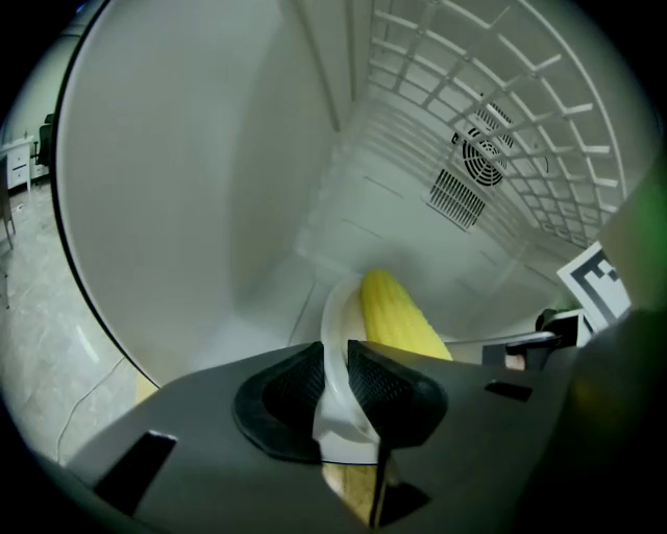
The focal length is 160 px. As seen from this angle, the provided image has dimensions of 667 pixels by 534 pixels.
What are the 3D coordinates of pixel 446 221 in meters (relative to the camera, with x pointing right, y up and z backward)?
(0.155, 0.062, -0.188)

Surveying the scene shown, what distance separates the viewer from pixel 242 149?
0.245ft

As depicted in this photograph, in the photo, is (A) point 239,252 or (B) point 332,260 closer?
(A) point 239,252

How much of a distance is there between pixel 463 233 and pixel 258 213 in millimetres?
261

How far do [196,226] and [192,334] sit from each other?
0.322ft

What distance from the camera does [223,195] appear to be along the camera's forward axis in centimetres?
8.2

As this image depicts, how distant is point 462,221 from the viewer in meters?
0.18

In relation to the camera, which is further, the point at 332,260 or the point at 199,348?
the point at 332,260

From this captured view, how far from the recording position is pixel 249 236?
0.13 metres

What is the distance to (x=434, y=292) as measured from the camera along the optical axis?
0.803 feet

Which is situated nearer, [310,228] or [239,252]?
[239,252]

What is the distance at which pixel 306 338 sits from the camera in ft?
0.63

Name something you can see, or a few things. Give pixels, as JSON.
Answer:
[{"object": "corn", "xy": [396, 318]}]

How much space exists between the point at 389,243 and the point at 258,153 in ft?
0.60

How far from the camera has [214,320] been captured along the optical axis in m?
0.13

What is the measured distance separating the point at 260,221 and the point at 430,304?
0.29m

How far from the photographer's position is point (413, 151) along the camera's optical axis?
154 millimetres

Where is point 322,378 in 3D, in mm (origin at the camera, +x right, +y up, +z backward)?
(-8, -76, -95)
